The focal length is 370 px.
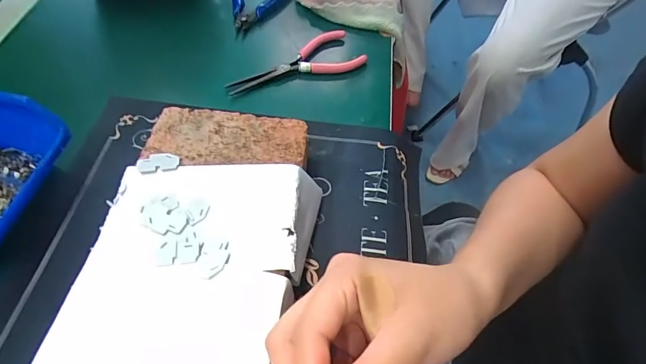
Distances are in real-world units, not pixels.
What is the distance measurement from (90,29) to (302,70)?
309 mm

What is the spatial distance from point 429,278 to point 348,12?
1.129 ft

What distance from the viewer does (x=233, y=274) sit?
21.0 centimetres

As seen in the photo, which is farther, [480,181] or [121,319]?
[480,181]

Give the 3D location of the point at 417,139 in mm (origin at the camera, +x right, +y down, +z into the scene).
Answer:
(348, -156, 1363)

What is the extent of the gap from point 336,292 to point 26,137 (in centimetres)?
26.7

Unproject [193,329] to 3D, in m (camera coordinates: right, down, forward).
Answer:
(-0.068, 0.078, 0.196)

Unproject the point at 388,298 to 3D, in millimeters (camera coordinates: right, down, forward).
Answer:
(31, 55, 176)

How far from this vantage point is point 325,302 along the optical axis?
0.559 ft

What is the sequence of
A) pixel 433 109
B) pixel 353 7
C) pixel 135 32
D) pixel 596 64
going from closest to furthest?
1. pixel 353 7
2. pixel 135 32
3. pixel 596 64
4. pixel 433 109

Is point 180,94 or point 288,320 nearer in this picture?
point 288,320

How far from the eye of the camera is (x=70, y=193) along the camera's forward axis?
29.6 centimetres

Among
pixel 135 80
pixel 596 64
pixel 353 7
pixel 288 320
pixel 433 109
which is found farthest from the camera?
pixel 433 109

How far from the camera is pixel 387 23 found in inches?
16.63

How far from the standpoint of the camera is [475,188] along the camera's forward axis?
1.255 m

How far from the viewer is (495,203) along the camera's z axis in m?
0.309

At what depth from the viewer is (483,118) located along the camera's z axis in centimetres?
101.9

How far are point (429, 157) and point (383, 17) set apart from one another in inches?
38.24

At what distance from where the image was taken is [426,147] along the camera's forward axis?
4.450 ft

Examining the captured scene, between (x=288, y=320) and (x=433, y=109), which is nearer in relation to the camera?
(x=288, y=320)

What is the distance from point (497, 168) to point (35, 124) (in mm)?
1303

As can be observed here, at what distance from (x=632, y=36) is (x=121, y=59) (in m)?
1.339

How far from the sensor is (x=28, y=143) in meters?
0.284
